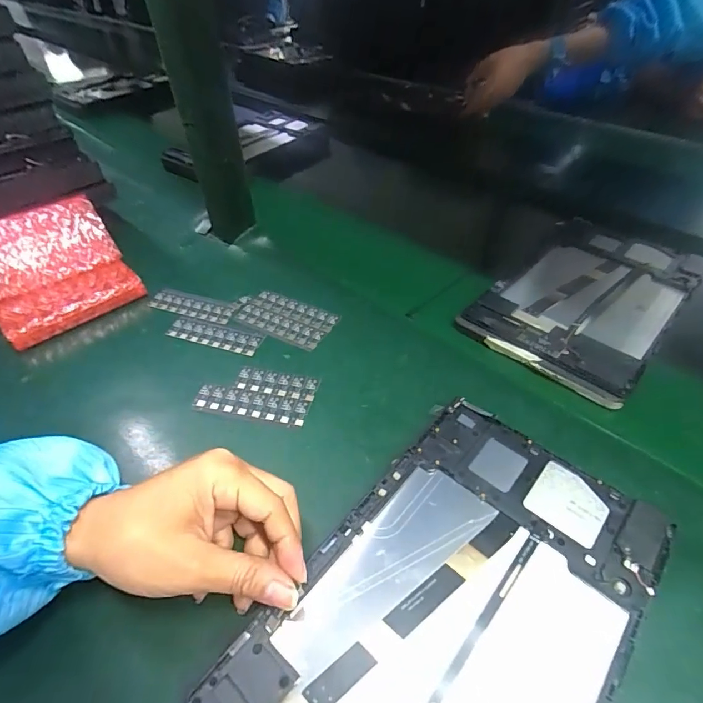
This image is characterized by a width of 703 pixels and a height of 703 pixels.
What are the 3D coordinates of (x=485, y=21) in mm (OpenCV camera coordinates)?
(331, -813, 1072)

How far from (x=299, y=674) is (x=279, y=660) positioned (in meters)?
0.012

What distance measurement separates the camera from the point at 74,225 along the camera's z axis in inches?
17.92

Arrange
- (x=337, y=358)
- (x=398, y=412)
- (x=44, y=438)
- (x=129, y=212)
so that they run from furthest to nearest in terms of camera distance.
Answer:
(x=129, y=212) → (x=337, y=358) → (x=398, y=412) → (x=44, y=438)

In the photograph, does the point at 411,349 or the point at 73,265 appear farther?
the point at 73,265

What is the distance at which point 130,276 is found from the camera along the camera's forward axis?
0.449 m

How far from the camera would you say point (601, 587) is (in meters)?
0.233

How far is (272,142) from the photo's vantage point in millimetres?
711

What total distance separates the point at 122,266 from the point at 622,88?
0.940 metres

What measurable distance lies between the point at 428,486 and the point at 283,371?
6.29 inches

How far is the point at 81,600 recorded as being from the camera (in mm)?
253

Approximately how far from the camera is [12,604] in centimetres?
21.3

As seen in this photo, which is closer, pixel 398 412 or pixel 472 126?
pixel 398 412

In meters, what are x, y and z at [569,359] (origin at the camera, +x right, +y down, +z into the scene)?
(0.180, 0.007, 0.359)

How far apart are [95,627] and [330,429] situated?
7.12 inches

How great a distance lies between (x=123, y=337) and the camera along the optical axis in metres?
0.416

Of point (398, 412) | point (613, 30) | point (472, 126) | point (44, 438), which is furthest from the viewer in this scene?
point (472, 126)

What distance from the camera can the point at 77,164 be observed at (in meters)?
0.489

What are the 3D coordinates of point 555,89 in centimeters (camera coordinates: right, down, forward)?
(38.1, -49.0, 81.1)

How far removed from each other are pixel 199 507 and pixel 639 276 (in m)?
0.455

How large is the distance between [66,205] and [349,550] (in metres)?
0.447

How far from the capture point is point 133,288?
0.444 metres
